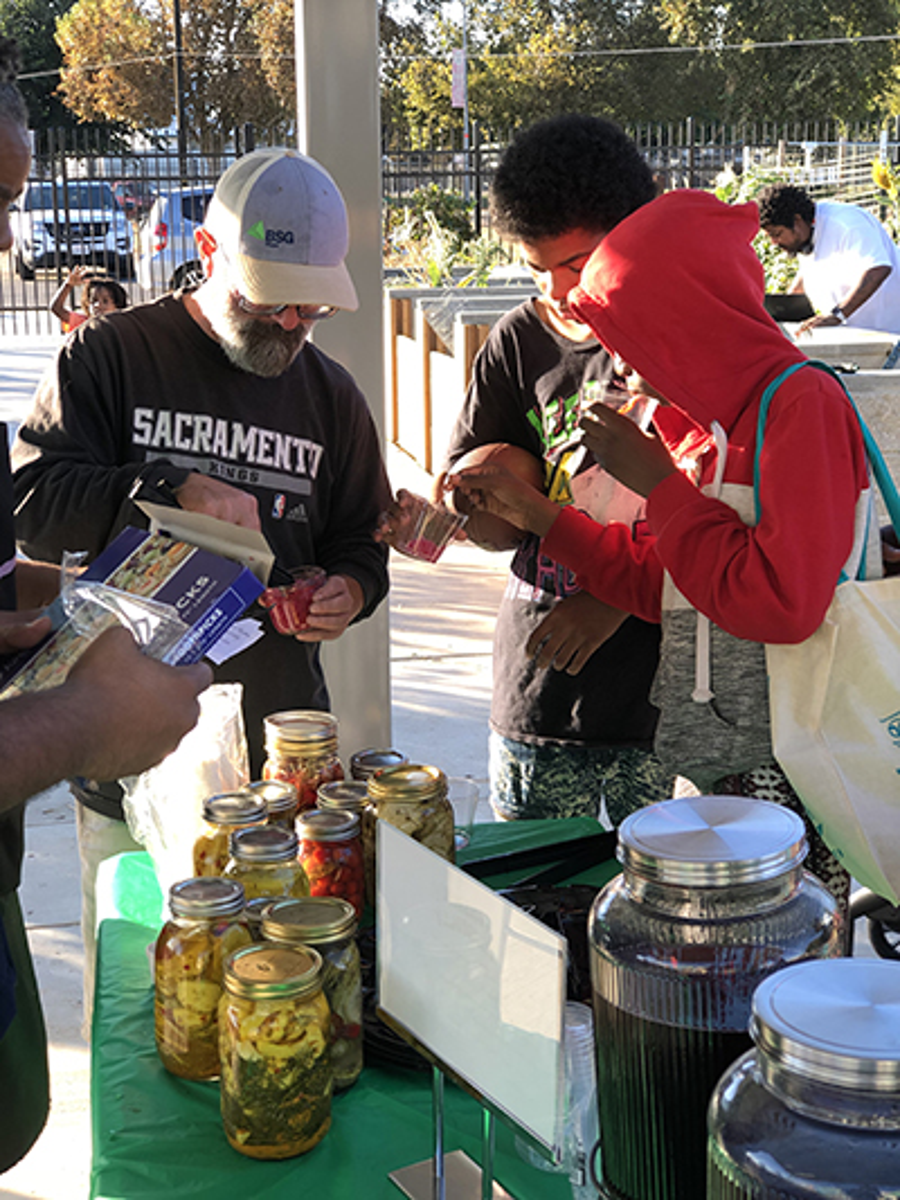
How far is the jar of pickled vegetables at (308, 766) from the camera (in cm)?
190.1
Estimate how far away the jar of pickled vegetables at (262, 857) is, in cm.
154.8
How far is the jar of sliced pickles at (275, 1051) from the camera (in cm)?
129.6
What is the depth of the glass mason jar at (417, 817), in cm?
172.9
